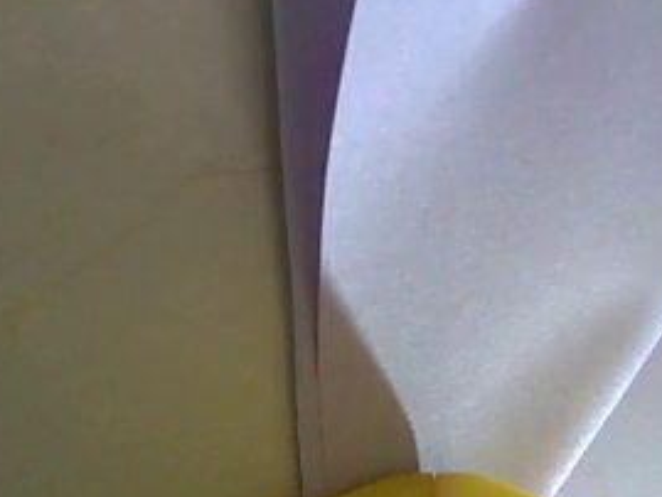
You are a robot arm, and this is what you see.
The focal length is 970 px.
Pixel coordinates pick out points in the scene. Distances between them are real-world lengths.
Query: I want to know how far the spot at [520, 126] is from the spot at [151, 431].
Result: About 4.1 centimeters apart.
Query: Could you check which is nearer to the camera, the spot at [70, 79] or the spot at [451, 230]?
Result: The spot at [70, 79] is nearer.
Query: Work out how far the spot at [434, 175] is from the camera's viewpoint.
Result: About 8.3 centimeters.
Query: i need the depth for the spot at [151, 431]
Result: Somewhere near 7.9 centimeters.
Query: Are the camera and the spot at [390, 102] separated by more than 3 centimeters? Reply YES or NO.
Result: YES
